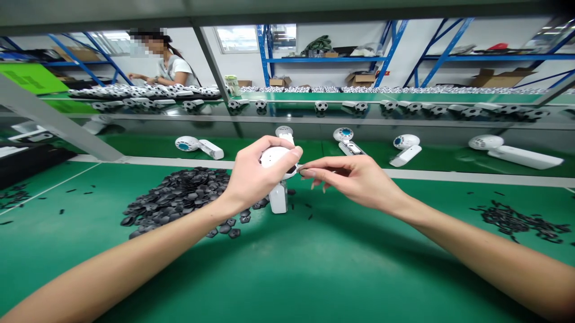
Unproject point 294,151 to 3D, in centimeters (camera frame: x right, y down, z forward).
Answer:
(0.3, -1.2, 17.5)

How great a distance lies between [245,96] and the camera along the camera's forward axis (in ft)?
13.170

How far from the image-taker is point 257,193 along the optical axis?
0.159 metres

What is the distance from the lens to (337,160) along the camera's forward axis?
17.8 centimetres

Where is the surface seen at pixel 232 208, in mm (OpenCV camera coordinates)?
(-68, 76, 162)

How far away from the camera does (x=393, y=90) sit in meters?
2.049

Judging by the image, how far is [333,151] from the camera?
530mm

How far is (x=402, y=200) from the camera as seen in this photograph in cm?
15.2

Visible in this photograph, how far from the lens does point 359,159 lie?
16.7cm

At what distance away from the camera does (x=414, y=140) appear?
1.412 feet

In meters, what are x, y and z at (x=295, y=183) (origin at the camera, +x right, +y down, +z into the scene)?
(0.009, 0.077, 0.332)

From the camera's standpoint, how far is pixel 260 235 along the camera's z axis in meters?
0.245
